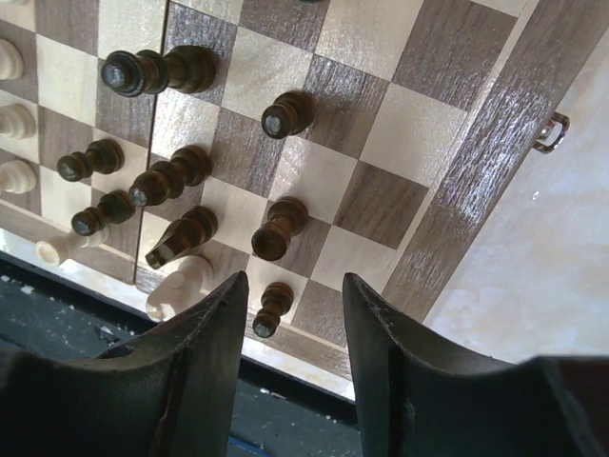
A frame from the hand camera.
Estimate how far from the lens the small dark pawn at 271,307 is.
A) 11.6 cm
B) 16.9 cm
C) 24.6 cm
B
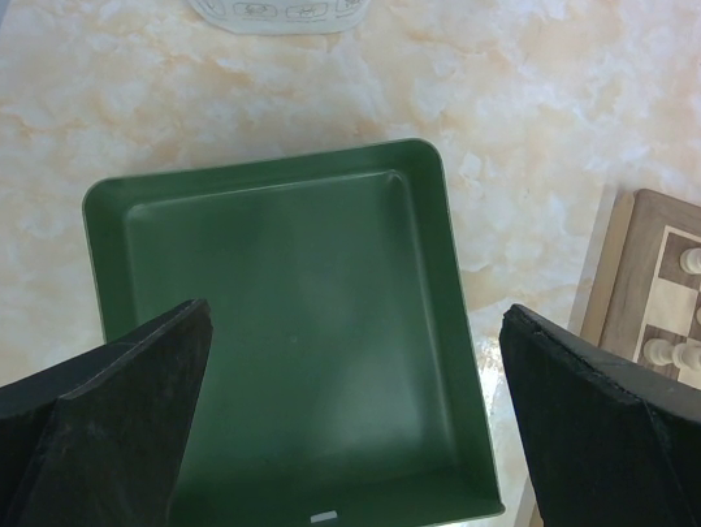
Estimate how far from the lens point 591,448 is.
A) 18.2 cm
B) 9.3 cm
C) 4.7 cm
B
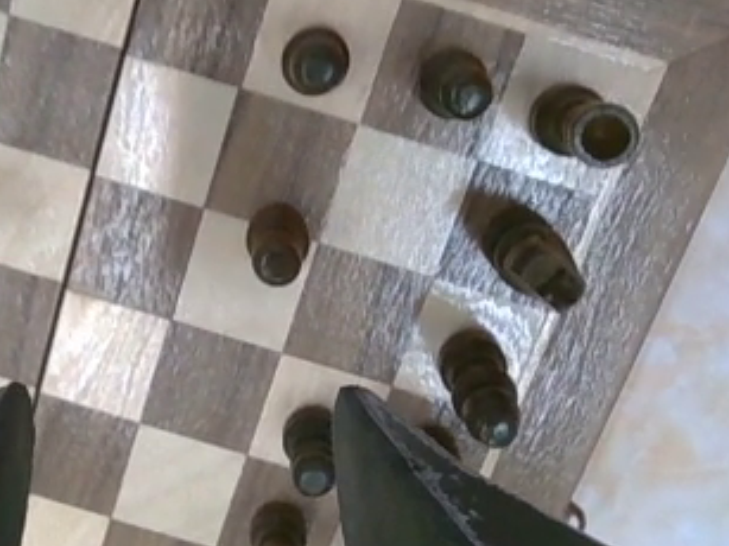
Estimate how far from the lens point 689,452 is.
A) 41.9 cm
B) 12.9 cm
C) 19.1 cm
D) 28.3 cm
D
